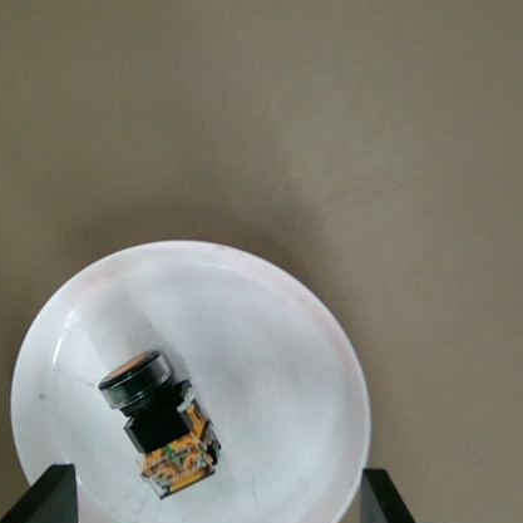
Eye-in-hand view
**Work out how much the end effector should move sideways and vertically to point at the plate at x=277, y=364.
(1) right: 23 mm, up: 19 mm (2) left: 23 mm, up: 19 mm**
(1) right: 23 mm, up: 19 mm

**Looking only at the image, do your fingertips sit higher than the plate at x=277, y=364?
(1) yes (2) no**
(2) no

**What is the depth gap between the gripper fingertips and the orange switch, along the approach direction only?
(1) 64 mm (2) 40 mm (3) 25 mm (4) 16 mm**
(1) 64 mm

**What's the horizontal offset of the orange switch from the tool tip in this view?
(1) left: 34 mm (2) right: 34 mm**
(1) left: 34 mm

